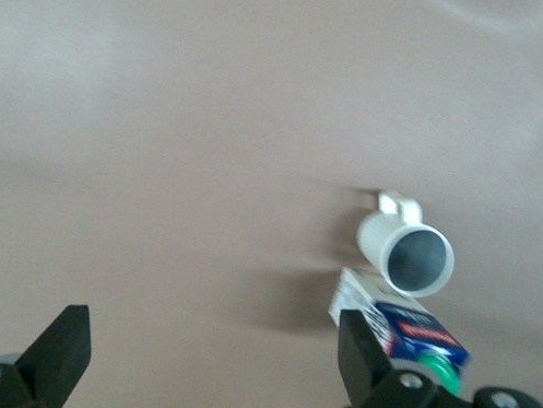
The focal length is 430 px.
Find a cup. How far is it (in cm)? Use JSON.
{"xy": [409, 252], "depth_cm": 54.4}
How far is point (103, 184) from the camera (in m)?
0.555
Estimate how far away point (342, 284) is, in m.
0.576
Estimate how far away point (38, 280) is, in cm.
56.8
